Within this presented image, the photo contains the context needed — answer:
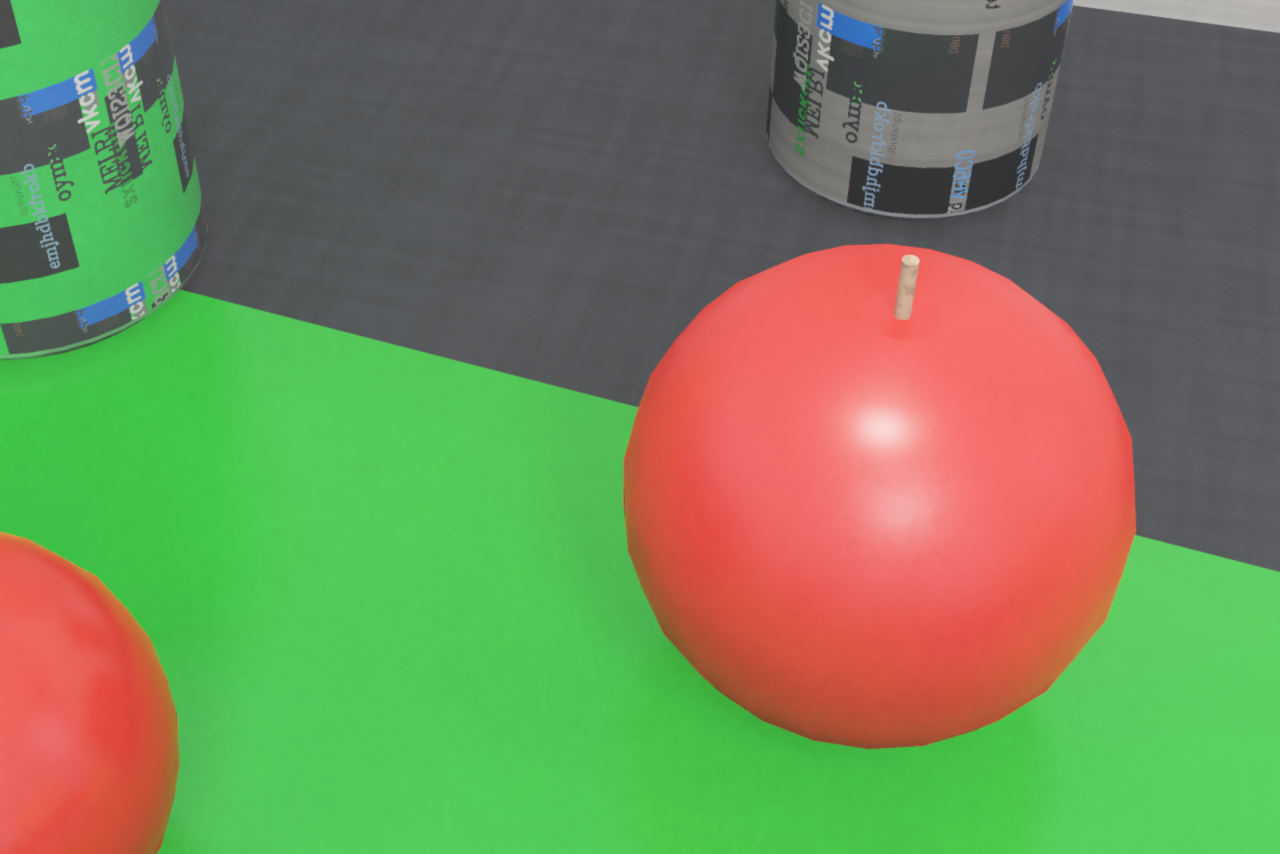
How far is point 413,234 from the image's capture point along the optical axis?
1.300ft

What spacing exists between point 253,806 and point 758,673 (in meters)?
0.087

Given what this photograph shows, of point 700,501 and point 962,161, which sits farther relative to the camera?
point 962,161

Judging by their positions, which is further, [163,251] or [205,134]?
[205,134]

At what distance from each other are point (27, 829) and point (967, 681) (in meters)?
0.131

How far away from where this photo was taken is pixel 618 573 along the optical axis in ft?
1.055

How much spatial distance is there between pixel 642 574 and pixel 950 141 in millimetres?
153

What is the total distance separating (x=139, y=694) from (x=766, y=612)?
89mm

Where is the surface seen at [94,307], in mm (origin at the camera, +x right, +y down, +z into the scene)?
(-111, -24, 355)

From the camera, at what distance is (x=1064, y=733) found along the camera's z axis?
0.297 m

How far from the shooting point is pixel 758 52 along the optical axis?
45.5 centimetres

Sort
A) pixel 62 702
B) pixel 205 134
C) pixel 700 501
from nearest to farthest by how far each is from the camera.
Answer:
pixel 62 702 → pixel 700 501 → pixel 205 134

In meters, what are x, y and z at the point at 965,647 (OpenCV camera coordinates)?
(0.047, 0.032, 0.250)

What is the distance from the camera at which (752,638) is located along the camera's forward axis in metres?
0.256

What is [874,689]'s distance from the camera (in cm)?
25.5

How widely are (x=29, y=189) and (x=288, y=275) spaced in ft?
0.219

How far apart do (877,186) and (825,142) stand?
15 mm

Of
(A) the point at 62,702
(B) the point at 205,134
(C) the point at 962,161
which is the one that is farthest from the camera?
(B) the point at 205,134

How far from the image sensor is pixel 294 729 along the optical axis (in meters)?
0.295

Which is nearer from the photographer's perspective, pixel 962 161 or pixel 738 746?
pixel 738 746

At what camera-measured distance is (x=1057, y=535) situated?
25.0 centimetres

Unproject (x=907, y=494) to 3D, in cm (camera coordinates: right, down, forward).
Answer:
(3.7, 0.9, 24.4)

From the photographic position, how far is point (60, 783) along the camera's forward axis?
0.228m
